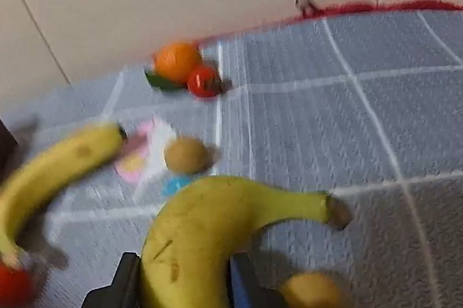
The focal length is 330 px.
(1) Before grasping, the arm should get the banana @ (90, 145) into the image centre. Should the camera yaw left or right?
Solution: Left
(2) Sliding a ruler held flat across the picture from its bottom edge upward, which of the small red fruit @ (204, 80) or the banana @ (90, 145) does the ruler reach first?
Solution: The banana
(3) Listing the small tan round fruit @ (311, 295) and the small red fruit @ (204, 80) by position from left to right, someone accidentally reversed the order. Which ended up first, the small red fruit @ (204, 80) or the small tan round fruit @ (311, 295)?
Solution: The small tan round fruit
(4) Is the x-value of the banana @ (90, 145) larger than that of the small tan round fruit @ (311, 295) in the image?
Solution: No
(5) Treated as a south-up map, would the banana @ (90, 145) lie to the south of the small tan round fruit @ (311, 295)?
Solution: Yes
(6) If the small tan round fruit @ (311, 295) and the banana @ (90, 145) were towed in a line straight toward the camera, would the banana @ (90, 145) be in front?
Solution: No
